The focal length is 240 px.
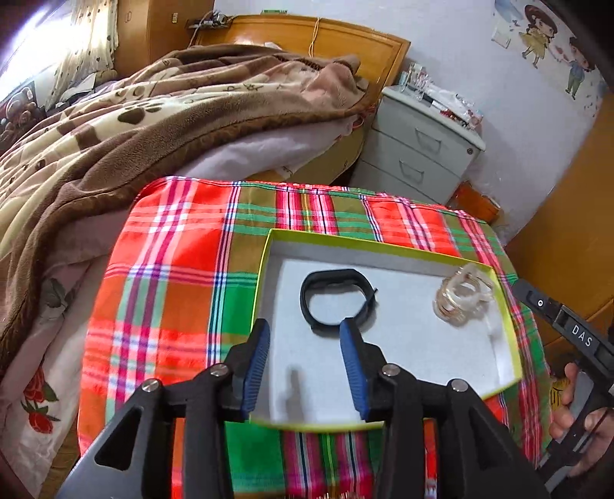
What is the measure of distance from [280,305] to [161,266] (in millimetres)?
111

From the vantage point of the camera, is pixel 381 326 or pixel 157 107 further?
pixel 157 107

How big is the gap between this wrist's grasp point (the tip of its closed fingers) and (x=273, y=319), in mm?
59

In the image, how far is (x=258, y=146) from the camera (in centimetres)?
39.8

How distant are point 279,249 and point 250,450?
0.17 m

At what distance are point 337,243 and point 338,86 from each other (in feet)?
2.14

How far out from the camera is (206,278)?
190 millimetres

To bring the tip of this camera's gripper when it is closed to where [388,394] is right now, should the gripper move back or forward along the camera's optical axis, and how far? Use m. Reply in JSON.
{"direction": "back", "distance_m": 0.060}

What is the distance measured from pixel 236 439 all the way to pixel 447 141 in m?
0.90

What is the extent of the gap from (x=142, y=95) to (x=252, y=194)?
75.4cm

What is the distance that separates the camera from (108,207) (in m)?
0.24

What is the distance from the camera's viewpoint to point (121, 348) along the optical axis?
0.14m

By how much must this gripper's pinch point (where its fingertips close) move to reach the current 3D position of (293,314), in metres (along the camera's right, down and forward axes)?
(-0.008, 0.006, 0.058)

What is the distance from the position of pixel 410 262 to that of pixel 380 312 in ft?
0.21

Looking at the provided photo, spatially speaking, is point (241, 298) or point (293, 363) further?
point (241, 298)

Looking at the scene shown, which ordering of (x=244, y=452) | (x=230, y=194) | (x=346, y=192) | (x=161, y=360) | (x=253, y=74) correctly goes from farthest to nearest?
(x=253, y=74) → (x=346, y=192) → (x=230, y=194) → (x=161, y=360) → (x=244, y=452)

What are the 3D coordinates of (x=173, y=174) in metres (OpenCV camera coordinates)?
(-0.207, -0.142, 0.314)

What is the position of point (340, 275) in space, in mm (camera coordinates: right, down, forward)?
(31, 10, 198)

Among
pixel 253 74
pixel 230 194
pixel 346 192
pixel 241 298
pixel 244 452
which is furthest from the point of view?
pixel 253 74

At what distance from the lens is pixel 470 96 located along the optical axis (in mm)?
714

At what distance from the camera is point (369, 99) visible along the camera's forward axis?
602mm

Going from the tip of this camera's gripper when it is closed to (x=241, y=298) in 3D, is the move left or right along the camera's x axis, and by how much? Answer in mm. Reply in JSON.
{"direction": "left", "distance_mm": 51}

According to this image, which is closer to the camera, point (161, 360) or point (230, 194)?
point (161, 360)

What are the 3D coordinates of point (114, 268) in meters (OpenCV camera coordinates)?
(-0.181, 0.004, 0.174)

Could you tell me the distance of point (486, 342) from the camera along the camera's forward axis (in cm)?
20.7

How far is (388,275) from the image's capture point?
0.23 meters

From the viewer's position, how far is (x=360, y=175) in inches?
34.34
